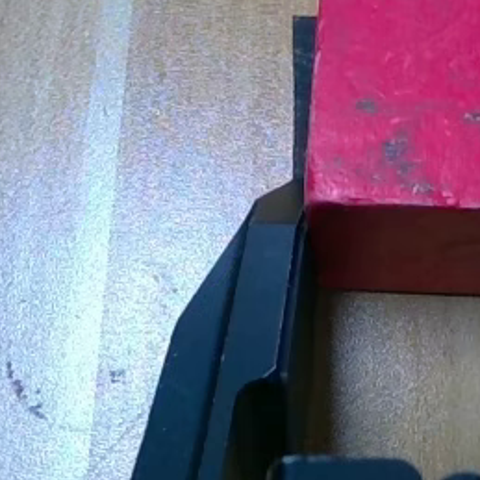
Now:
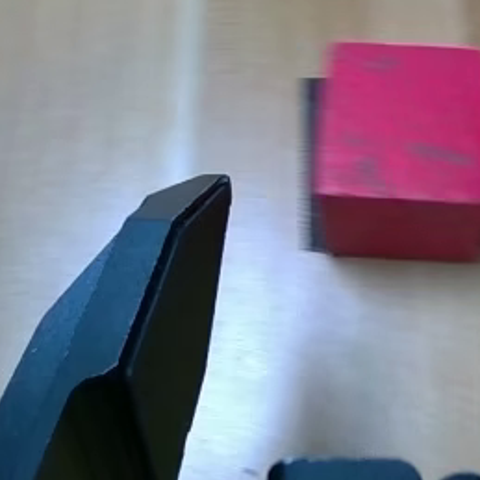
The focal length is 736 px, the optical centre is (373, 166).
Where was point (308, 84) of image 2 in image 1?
[298, 24]
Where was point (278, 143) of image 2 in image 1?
[254, 112]
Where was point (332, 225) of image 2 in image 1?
[342, 253]
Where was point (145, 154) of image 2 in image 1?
[51, 123]
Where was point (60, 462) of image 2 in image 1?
on the gripper
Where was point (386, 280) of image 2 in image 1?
[416, 328]
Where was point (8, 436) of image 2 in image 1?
on the gripper
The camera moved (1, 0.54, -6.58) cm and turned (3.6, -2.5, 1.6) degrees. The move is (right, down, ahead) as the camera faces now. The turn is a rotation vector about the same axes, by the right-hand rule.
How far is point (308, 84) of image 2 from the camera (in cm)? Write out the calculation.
Same point in image 1: (298, 24)
Lens distortion: small
Corrected for the turn = (298, 24) rotated by (-3.6, 2.5, -1.6) degrees = (328, 74)
Shift in x = 328 - 308 = 20 px
Pixels from centre = 328 - 373 = -45 px
Depth = (focal length · move right - pixels from centre · move ahead) / shift = (736 · 1 - (-45) · (-6.58)) / 20 = (736 - 296.1) / 20 = 439.9 / 20 = 22.0 cm
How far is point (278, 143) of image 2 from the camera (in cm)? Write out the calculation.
Same point in image 1: (254, 112)
Lens distortion: small
Corrected for the turn = (254, 112) rotated by (-3.6, 2.5, -1.6) degrees = (286, 161)
Shift in y = 161 - 143 = 18 px
Pixels from centre = 161 - 166 = -5 px
Depth = (focal length · move down - pixels from centre · move ahead) / shift = (736 · 0.54 - (-5) · (-6.58)) / 18 = (397.44 - 32.9) / 18 = 364.54 / 18 = 20.3 cm
